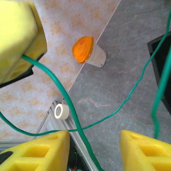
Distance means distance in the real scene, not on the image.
> Judging from the image, how far is the spot at <17, 70> from the spot at <144, 95>? Roughly is fine. Spell it out.
thirty-five centimetres
> Which sits in front relative to the camera, the spot at <17, 70> or the spot at <144, 95>?
the spot at <17, 70>
> Give the depth of the spot at <164, 30> relative to the camera. Roughly is fine. Spell it out.
thirty-eight centimetres
> Need the camera-distance difference: the spot at <83, 32> minus the spot at <52, 12>. Roughly is fine. Spell it out.
ten centimetres
> Which is more close to camera, the spot at <148, 14> or the spot at <29, 67>?
the spot at <29, 67>
> Judging from the image, how far is the spot at <52, 12> from the spot at <83, 32>? Roughly is fine. Spell it out.
sixteen centimetres
